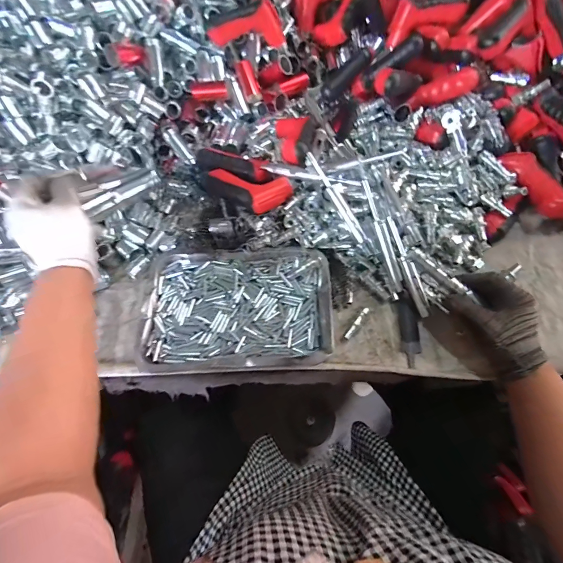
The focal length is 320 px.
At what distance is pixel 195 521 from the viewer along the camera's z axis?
1.700 ft

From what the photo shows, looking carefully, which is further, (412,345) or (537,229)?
(537,229)

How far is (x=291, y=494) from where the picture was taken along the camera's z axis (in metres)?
0.45

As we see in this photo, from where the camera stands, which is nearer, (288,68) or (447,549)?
(447,549)

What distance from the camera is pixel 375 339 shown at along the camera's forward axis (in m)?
0.44

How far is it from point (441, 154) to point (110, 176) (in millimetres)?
520

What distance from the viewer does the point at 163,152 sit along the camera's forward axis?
566 millimetres

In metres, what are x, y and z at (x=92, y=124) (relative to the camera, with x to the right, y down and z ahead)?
(-0.304, -0.251, 0.520)

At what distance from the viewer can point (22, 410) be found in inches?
10.78

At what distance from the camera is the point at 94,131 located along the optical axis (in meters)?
0.52

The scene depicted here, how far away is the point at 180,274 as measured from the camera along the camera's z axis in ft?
1.56

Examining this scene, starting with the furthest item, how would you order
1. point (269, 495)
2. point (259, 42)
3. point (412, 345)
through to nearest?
point (259, 42), point (269, 495), point (412, 345)

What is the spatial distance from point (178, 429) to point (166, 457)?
4.7 centimetres

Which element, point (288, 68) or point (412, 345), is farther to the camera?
point (288, 68)

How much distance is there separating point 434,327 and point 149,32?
0.67 m

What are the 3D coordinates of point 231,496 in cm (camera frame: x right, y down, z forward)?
(-7.4, 32.0, 48.3)

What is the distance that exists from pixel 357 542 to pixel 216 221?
42.0 centimetres

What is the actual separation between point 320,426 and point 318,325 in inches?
24.36

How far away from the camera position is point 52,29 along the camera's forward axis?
0.52m

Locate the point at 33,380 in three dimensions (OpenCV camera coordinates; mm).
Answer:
(-218, 87, 286)

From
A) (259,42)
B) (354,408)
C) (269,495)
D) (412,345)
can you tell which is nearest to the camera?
(412,345)

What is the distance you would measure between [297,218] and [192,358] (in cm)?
24.8

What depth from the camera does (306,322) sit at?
0.44m
